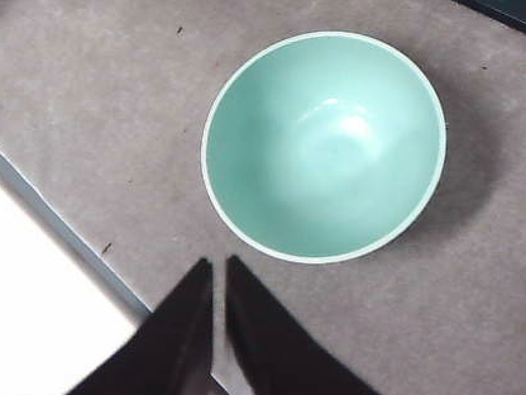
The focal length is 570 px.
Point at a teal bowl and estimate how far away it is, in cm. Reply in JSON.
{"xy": [323, 150], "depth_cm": 33.3}
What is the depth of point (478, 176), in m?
0.30
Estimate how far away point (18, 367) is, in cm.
36.4
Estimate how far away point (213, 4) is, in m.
0.40
